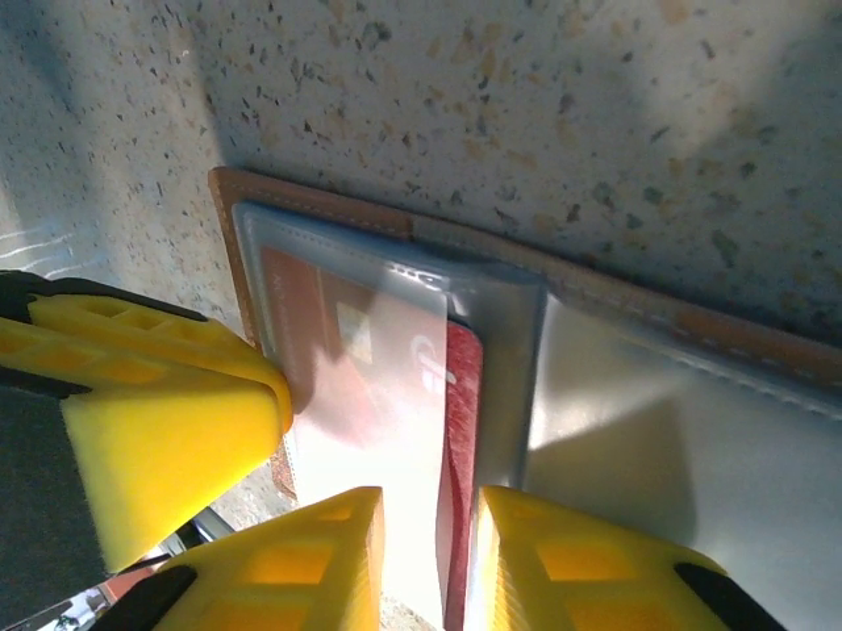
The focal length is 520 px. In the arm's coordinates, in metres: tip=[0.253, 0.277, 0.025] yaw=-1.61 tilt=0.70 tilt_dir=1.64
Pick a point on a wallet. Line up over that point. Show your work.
Wallet: at (679, 421)
Where the gripper would land: (448, 494)
Offset right in the picture: about 0.033 m
Offset up in the picture: about 0.034 m
Picture right, in the arm's axes = (cos(yaw), sin(yaw)) = (cos(-1.61), sin(-1.61)) = (-0.039, -0.999)
Picture up, in the arm's axes = (-sin(yaw), cos(yaw)) = (0.999, -0.039)
Move = offset right * picture right + offset up * picture up = 0.033 * (-0.039, -0.999) + 0.034 * (0.999, -0.039) = (0.033, -0.034) m
Goal = tip + move = (0.253, 0.277) + (0.033, -0.034) = (0.286, 0.243) m
Distance to move = sqrt(0.033^2 + (-0.034)^2) = 0.047 m
Already lined up (within 0.02 m)? 0.047 >= 0.02, so no
